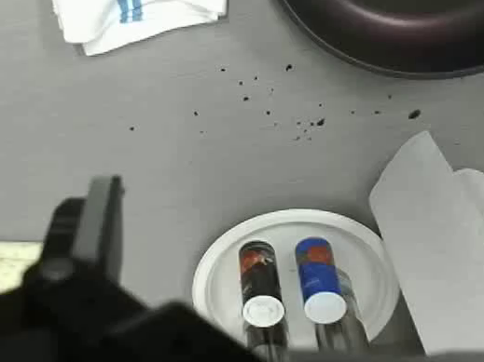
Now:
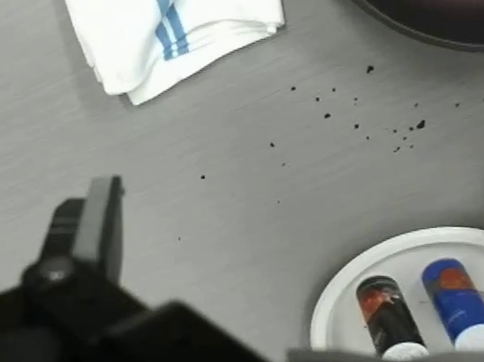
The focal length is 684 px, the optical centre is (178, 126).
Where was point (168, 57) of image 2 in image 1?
[123, 21]
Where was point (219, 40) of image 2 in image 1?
[169, 16]
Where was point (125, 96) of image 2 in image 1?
[80, 46]
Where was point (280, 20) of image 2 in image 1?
[222, 10]
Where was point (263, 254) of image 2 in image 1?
[170, 204]
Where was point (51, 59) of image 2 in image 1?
[23, 0]
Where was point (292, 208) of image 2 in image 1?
[202, 170]
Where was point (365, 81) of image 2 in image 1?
[282, 76]
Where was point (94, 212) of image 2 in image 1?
on the gripper
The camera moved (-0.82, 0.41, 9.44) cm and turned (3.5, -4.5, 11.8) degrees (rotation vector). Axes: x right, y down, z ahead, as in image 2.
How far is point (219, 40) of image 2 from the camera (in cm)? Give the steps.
Match in image 1: (169, 16)
Lens distortion: small
With the camera's turn undone = (169, 16) rotated by (-3.5, 4.5, -11.8) degrees = (204, 57)
Parallax in y = 57 - 40 = 17 px
Pixels from centre = 57 - 126 = -69 px
Depth = (focal length * move down - pixels from centre * move ahead) / parallax = (684 * 0.41 - (-69) * 9.44) / 17 = (280.44 - (-651.36)) / 17 = 931.8 / 17 = 54.8 cm
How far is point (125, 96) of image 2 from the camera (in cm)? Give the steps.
Match in image 1: (80, 46)
Lens distortion: small
With the camera's turn undone = (80, 46) rotated by (-3.5, 4.5, -11.8) degrees = (124, 104)
Parallax in y = 104 - 96 = 8 px, too small to triangulate
Estimated depth: about 57.9 cm
